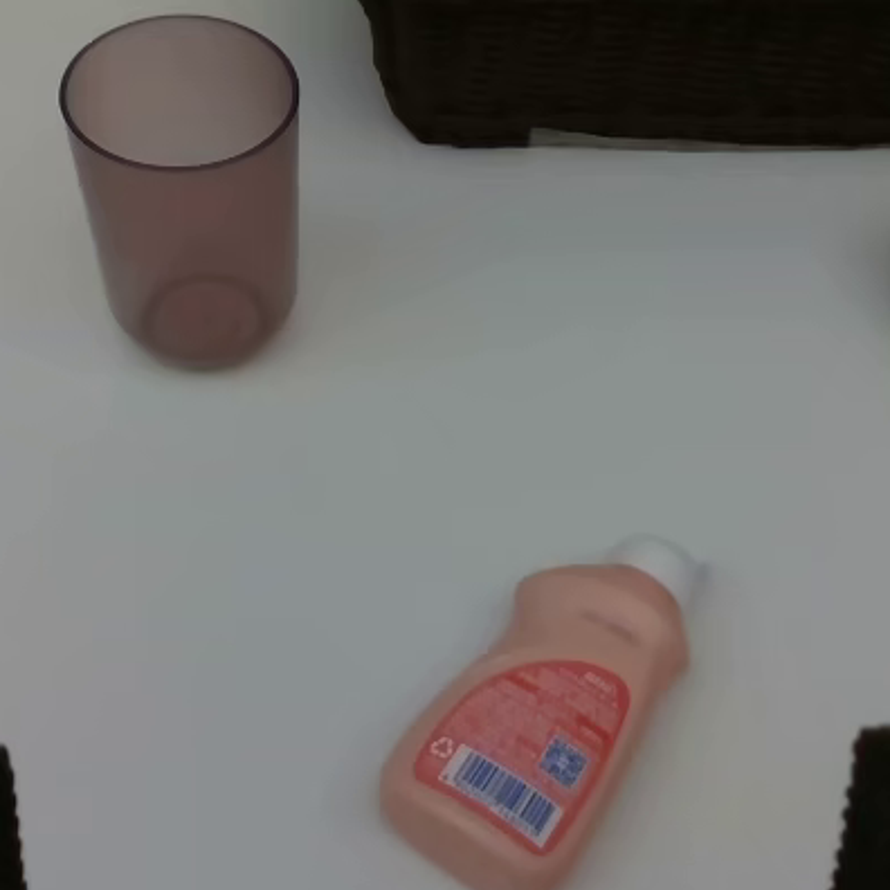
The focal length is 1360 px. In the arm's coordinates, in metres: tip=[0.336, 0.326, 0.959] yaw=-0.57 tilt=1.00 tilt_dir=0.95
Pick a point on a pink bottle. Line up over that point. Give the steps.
Pink bottle: pixel (540, 731)
Where the gripper would land: below the image
Error right in the image ≈ 0.054 m
Error up in the image ≈ 0.095 m
Image right, in the arm's axes = (cos(yaw), sin(yaw)) = (cos(-0.57), sin(-0.57)) = (0.842, -0.540)
Image up, in the arm's axes = (-sin(yaw), cos(yaw)) = (0.540, 0.842)
Move = error right × image right + error up × image up = 0.054 × (0.842, -0.540) + 0.095 × (0.540, 0.842) = (0.097, 0.051) m
Target = tip + move = (0.336, 0.326) + (0.097, 0.051) = (0.433, 0.377) m
Distance to move = √(0.097² + 0.051²) = 0.110 m
Lined up before moving (within 0.02 m)? 0.110 ≥ 0.02, so no
